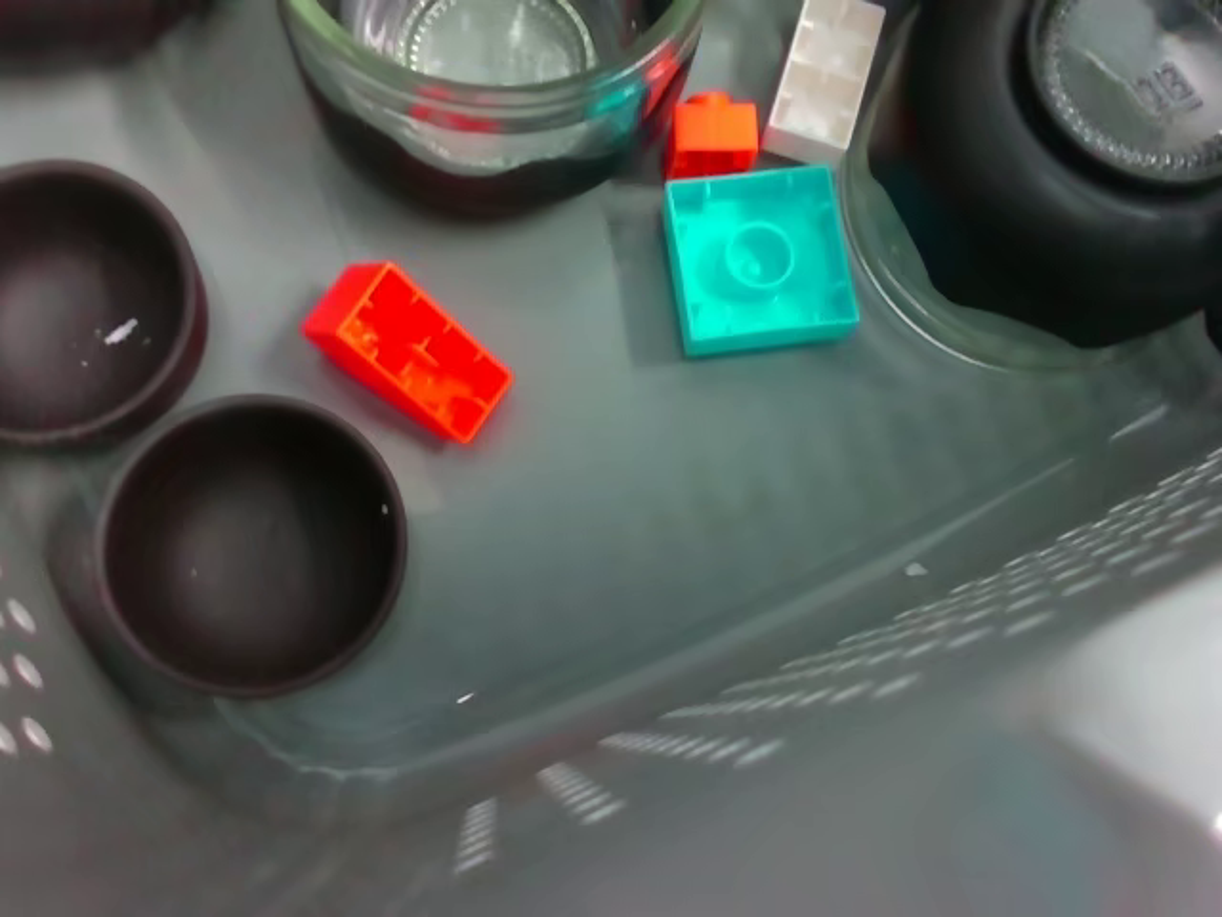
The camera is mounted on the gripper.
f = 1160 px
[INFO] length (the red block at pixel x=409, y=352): 1.4 inches
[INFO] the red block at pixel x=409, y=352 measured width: 0.8 inches
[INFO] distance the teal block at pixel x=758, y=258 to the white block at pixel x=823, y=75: 1.5 inches
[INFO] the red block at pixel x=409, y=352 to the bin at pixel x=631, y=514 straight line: 1.9 inches
